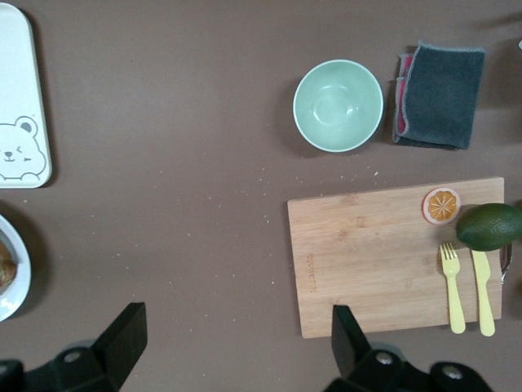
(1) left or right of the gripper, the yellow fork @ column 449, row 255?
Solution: Right
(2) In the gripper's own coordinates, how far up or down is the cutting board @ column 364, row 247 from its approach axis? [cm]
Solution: 5.7 cm down
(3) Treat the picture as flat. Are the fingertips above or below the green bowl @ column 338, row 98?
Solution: Below
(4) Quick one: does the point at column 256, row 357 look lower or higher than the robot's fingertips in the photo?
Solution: Lower
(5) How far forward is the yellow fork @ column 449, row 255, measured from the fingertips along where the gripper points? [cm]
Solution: 31.5 cm
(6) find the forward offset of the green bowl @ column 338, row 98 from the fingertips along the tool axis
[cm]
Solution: 31.1 cm
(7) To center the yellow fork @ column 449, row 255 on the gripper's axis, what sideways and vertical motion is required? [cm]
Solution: 30.3 cm right and 6.7 cm down
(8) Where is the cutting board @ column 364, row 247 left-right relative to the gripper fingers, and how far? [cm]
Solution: 17.5 cm right
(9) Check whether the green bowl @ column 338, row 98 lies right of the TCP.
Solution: Yes
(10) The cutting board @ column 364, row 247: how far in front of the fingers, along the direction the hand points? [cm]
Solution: 32.7 cm
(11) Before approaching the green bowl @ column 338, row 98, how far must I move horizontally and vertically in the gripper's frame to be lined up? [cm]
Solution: 12.2 cm right and 16.7 cm up
